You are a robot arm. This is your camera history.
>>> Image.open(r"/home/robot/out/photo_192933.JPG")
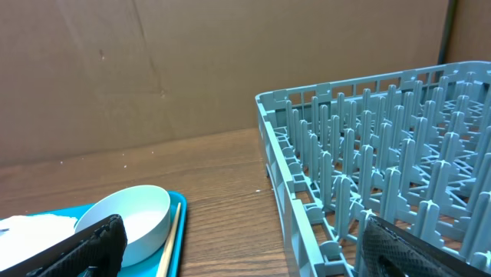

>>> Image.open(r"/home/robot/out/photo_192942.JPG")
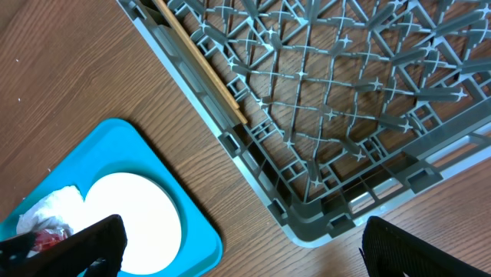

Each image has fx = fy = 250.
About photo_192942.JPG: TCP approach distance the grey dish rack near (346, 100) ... 25.5 centimeters.
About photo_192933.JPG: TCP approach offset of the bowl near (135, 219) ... 21.2 centimeters.
